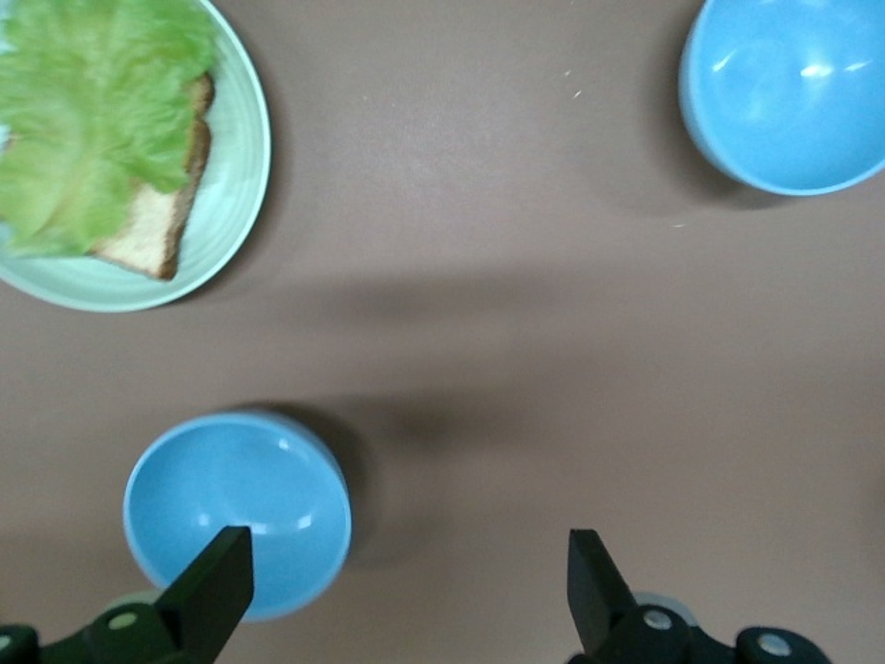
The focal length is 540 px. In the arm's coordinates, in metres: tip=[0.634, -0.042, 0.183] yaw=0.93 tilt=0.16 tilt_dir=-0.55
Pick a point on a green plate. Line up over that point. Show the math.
Green plate: at (90, 284)
Spot straight below the gripper: (426, 360)
Error right in the image ≈ -0.203 m
Error up in the image ≈ 0.057 m
Image right, in the arm's axes = (cos(yaw), sin(yaw)) = (cos(0.93), sin(0.93)) = (0.598, 0.802)
Image up, in the arm's axes = (-sin(yaw), cos(yaw)) = (-0.802, 0.598)
Move = error right * image right + error up * image up = -0.203 * (0.598, 0.802) + 0.057 * (-0.802, 0.598) = (-0.167, -0.129) m
Target = tip + move = (0.634, -0.042) + (-0.167, -0.129) = (0.467, -0.171) m
Length of the move = sqrt((-0.167)^2 + (-0.129)^2) = 0.211 m
Lined up before the move (within 0.02 m)? 0.211 >= 0.02, so no
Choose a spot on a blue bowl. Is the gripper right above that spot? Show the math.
Blue bowl: at (781, 76)
Spot straight below the gripper: (426, 360)
Error right in the image ≈ 0.216 m
Error up in the image ≈ 0.171 m
Image right, in the arm's axes = (cos(yaw), sin(yaw)) = (cos(0.93), sin(0.93)) = (0.598, 0.802)
Image up, in the arm's axes = (-sin(yaw), cos(yaw)) = (-0.802, 0.598)
Move = error right * image right + error up * image up = 0.216 * (0.598, 0.802) + 0.171 * (-0.802, 0.598) = (-0.008, 0.275) m
Target = tip + move = (0.634, -0.042) + (-0.008, 0.275) = (0.626, 0.233) m
Length of the move = sqrt((-0.008)^2 + 0.275^2) = 0.275 m
Lined up (within 0.02 m)? 0.275 >= 0.02, so no
